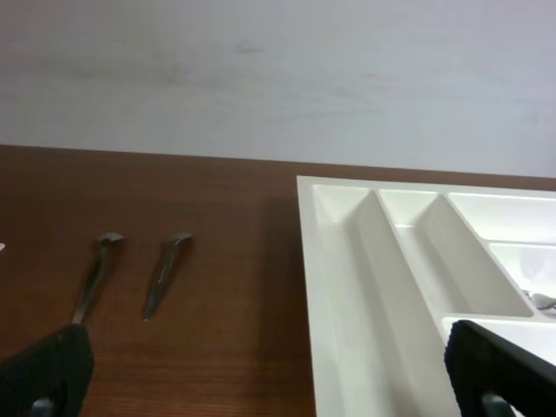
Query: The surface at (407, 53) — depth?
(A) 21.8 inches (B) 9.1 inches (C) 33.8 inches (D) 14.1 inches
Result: A
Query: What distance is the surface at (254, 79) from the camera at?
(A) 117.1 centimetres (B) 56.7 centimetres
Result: B
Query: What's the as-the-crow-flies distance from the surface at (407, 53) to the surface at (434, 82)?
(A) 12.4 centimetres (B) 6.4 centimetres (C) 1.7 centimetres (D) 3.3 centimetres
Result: B
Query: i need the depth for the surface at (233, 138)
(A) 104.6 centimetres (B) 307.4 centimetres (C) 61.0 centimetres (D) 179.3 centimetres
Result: C
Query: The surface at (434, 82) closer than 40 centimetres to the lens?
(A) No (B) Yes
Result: A
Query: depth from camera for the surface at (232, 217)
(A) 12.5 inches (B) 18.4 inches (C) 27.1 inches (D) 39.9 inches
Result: B
